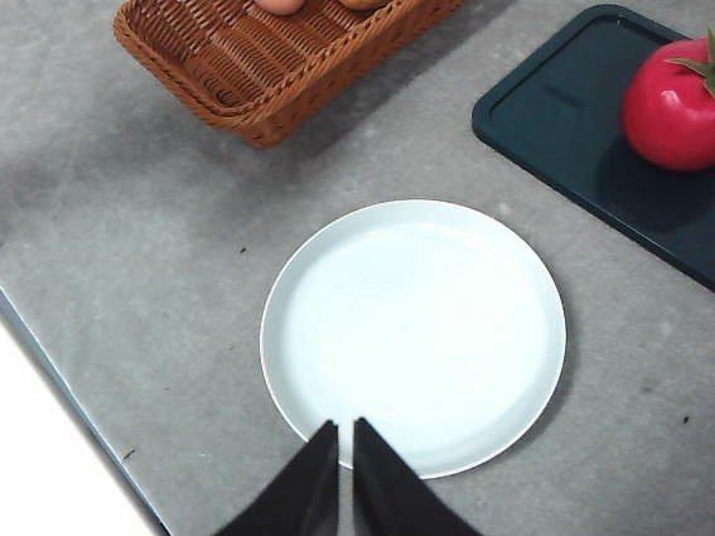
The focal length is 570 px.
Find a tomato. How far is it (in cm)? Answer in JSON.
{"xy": [679, 106], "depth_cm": 33.2}
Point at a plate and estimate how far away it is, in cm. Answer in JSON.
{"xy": [415, 320], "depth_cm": 36.7}
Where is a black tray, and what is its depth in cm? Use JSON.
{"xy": [550, 116], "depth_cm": 41.7}
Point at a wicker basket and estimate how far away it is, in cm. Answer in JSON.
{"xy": [250, 69], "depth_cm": 49.0}
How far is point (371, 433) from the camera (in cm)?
11.2
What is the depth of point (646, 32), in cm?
43.5
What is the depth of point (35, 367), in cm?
40.7
